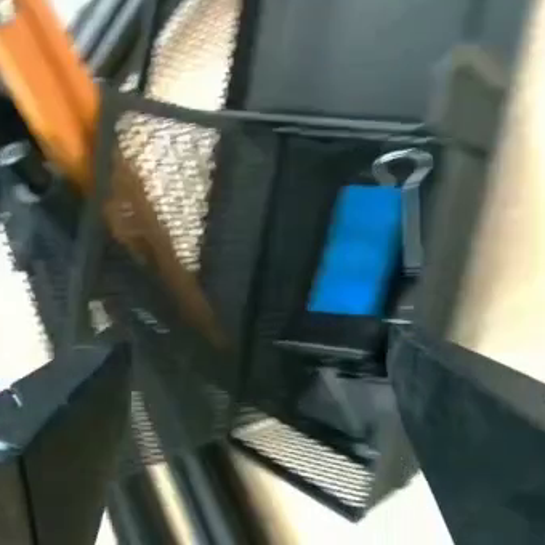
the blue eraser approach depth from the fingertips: 5 cm.
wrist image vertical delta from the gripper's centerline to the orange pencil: Up: 6 cm.
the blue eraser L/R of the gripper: Right.
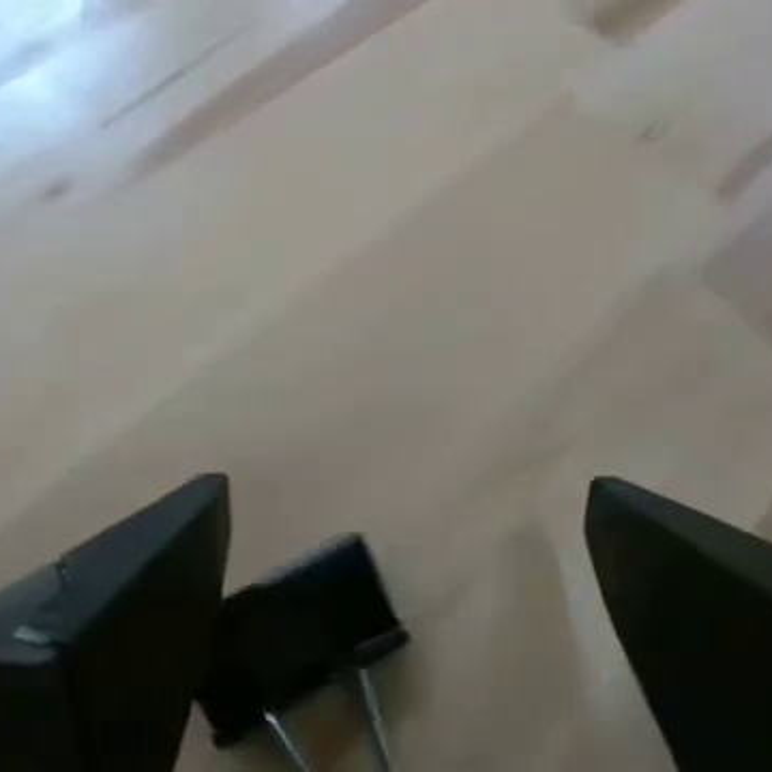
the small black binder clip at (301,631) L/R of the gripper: Left.
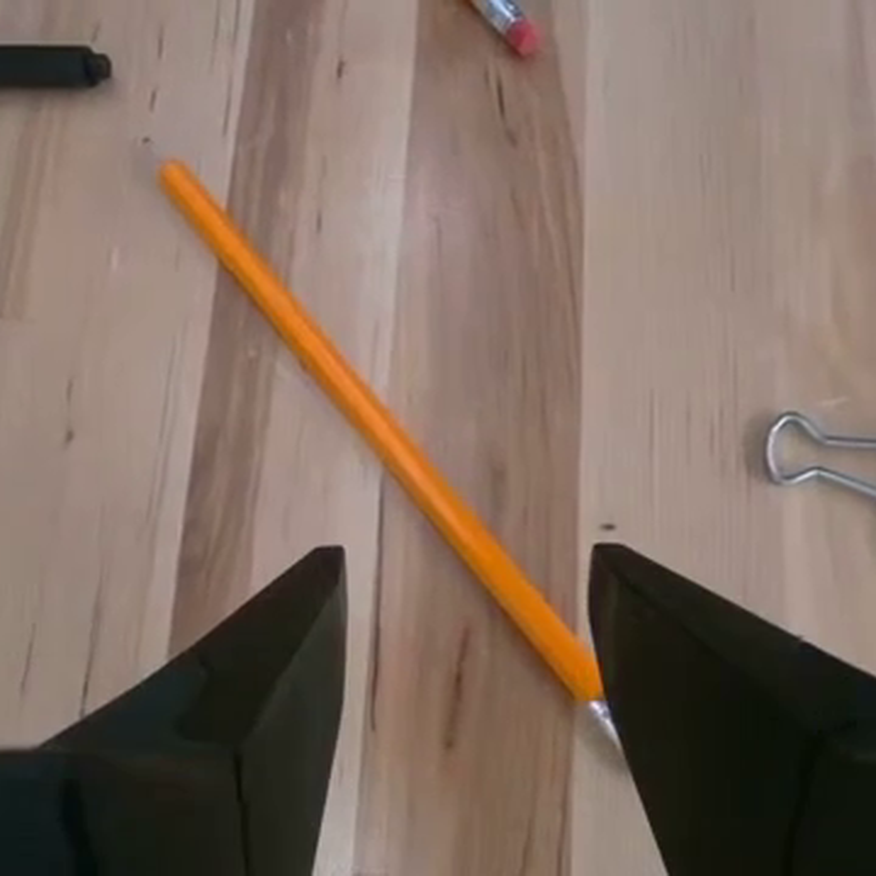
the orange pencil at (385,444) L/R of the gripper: Left.
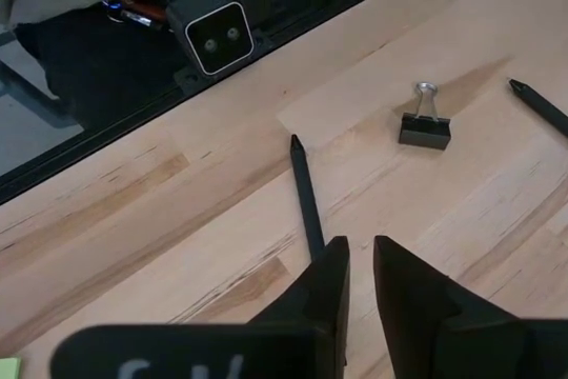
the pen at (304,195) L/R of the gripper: Left.
